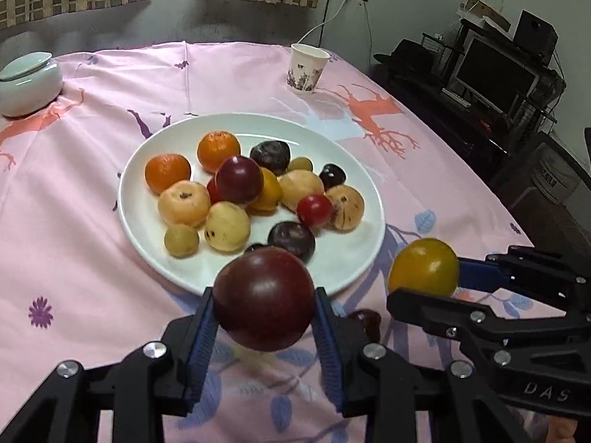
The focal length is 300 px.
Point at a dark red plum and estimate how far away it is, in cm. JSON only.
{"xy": [264, 296], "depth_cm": 9.8}
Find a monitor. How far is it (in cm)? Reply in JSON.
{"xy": [497, 75], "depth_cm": 99.6}
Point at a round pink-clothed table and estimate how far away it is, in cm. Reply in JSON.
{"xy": [21, 250], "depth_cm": 21.4}
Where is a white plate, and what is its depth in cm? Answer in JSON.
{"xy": [147, 245], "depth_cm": 22.3}
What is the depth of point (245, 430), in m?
0.160
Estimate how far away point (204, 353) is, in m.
0.090
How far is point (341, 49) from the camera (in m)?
1.191
